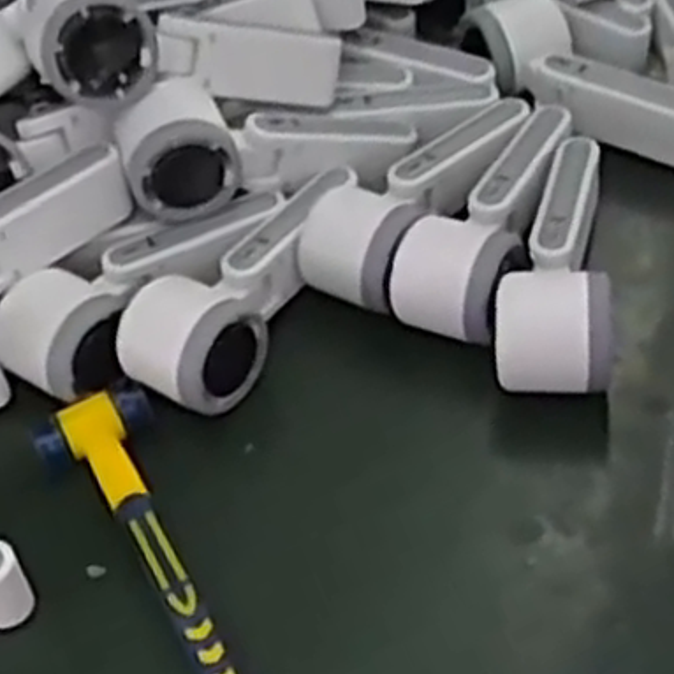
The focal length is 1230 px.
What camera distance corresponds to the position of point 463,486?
1.916ft

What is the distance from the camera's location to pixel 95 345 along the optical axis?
0.610 meters

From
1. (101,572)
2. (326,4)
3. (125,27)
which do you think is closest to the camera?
(101,572)

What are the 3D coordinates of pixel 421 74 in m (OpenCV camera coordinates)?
(0.051, -0.156, 0.733)

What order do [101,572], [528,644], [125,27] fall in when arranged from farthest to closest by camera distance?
[125,27] > [101,572] > [528,644]

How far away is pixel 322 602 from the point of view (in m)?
0.574

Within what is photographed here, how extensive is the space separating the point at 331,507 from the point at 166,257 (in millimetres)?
153

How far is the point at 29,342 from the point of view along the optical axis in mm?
627

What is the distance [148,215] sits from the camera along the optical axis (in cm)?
65.3

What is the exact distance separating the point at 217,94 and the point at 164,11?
0.051m

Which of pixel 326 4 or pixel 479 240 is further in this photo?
pixel 326 4

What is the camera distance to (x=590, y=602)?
51.4cm

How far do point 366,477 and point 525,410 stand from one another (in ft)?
0.279

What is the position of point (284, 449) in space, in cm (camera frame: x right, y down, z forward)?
(-2.7, 5.8, 63.4)

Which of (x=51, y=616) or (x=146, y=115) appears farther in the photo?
(x=146, y=115)

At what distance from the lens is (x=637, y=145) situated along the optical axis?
0.713m

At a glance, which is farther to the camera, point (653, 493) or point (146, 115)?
point (146, 115)

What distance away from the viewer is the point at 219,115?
667 mm

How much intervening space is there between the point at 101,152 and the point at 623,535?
0.324m

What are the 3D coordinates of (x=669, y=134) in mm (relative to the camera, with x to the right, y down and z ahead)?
(191, -116, 699)

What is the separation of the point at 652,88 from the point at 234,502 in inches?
12.97

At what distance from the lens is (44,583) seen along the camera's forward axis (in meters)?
0.568

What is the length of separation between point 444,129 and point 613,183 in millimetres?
104
